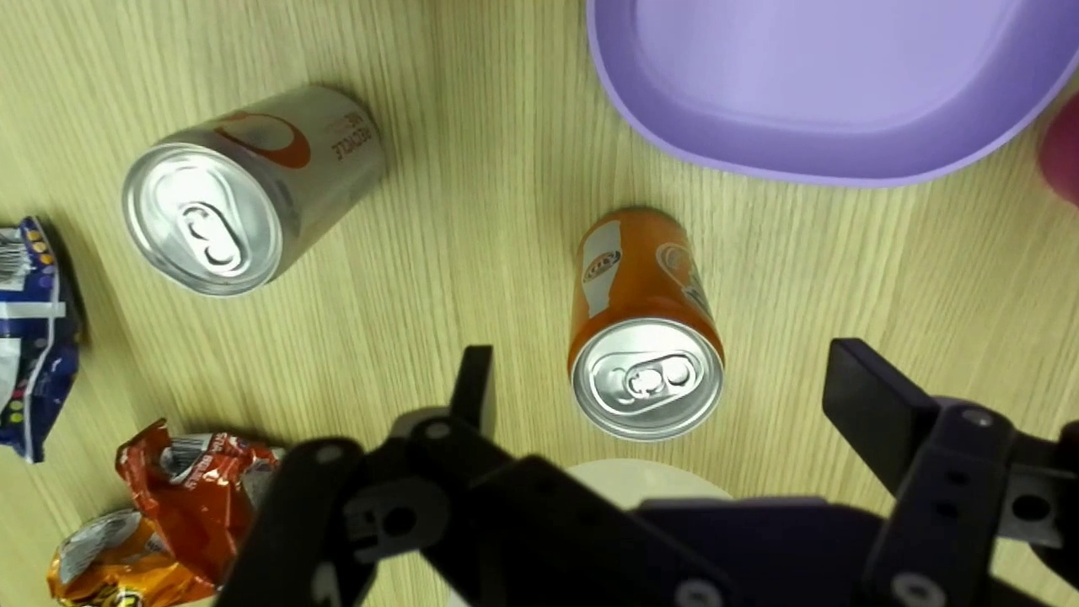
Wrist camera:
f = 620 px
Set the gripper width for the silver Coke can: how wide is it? 0.054 meters
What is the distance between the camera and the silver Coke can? 0.195 meters
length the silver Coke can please 0.112 meters
